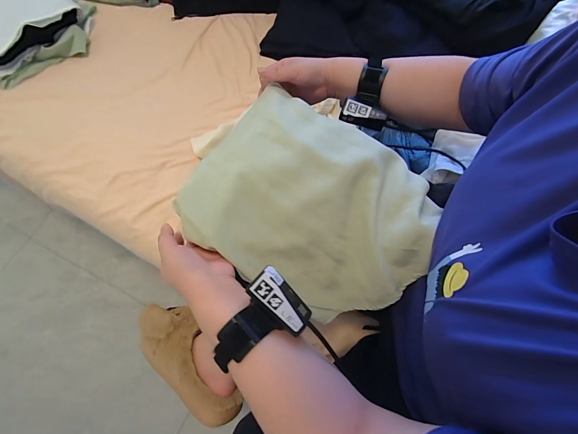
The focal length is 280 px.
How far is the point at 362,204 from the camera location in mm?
357

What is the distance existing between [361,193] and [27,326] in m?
1.17

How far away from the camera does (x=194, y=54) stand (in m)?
0.69

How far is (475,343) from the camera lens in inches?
7.82

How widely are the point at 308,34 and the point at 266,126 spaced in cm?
43.2

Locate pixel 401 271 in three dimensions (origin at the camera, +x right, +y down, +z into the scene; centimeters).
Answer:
(14.1, 6.9, 35.4)

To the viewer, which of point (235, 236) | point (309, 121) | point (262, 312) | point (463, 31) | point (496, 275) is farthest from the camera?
point (463, 31)

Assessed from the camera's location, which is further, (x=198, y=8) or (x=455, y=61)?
(x=198, y=8)

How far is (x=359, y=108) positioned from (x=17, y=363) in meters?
1.25

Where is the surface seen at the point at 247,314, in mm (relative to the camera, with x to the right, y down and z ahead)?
(-42, 99, 284)

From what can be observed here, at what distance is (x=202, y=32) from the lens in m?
0.70

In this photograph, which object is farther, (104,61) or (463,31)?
(104,61)

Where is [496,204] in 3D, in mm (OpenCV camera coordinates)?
(192, -12, 261)

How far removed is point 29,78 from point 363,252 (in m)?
0.82

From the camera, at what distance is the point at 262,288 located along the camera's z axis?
28.0 centimetres

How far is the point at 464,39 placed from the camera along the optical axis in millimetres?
539

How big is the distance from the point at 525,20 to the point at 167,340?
891 mm

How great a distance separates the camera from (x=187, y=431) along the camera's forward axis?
2.790 feet

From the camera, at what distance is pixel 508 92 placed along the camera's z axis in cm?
31.1

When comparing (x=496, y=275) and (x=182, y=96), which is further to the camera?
(x=182, y=96)

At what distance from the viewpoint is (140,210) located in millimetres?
567

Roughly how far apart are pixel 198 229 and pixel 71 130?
0.49 m

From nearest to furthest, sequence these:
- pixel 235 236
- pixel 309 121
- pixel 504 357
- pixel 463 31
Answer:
pixel 504 357, pixel 235 236, pixel 309 121, pixel 463 31
